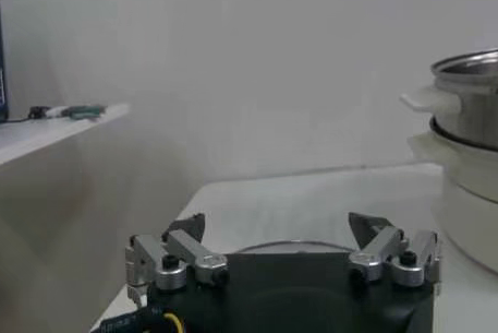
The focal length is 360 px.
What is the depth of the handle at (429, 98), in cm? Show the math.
Real size ≈ 6.8 cm
Endpoints: (401, 96), (460, 102)
Size in pixels = √((460 − 401)² + (102 − 96)²) = 59 px
Depth = focal length × real size ÷ size in pixels = 360 × 6.8 ÷ 59 = 41.5 cm
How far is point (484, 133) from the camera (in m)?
0.348
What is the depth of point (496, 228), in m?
0.360
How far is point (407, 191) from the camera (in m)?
0.608
